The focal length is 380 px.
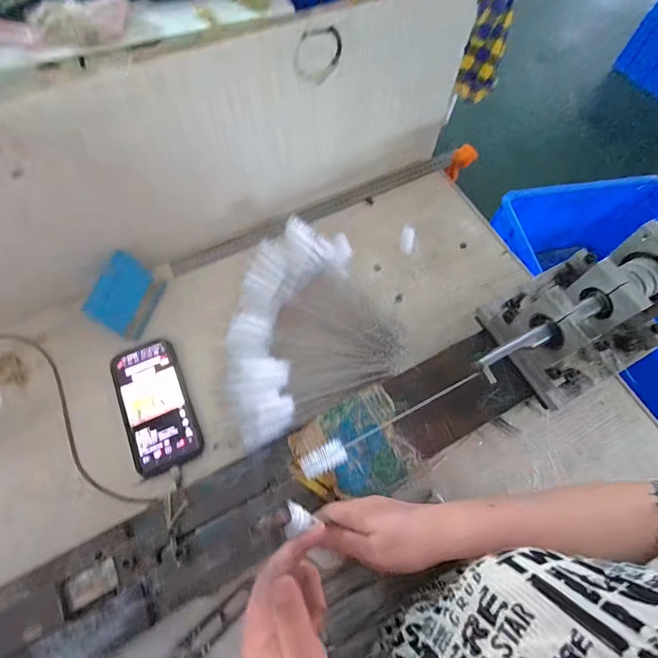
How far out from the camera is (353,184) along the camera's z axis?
639 mm

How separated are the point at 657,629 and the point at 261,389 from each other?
0.327m

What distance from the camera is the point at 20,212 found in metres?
0.435

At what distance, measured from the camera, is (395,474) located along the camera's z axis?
0.428 metres

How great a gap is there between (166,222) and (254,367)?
10.62 inches

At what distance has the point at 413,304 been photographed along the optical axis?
1.907 ft

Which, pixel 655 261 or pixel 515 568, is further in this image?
pixel 655 261

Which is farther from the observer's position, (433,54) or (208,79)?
(433,54)

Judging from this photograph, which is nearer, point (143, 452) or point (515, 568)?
point (515, 568)

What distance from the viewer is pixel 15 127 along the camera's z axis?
1.204ft

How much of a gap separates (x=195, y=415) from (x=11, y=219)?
1.003ft

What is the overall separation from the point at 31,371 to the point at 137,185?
286 millimetres

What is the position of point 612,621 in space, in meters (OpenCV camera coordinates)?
(0.149, 0.153, 0.202)

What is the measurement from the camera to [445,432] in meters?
0.456

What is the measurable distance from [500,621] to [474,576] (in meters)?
0.037

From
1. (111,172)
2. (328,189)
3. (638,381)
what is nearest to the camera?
(111,172)

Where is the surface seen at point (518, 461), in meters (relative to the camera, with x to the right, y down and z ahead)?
(0.239, 0.168, 0.487)

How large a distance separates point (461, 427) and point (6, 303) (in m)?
0.592

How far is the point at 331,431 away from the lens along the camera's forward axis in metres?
0.444

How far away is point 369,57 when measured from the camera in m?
0.477

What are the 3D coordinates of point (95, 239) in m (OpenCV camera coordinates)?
(-0.307, -0.118, 0.507)

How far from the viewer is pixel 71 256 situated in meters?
0.504

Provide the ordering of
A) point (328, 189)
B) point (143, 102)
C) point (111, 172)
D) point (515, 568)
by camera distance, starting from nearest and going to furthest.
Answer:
1. point (515, 568)
2. point (143, 102)
3. point (111, 172)
4. point (328, 189)
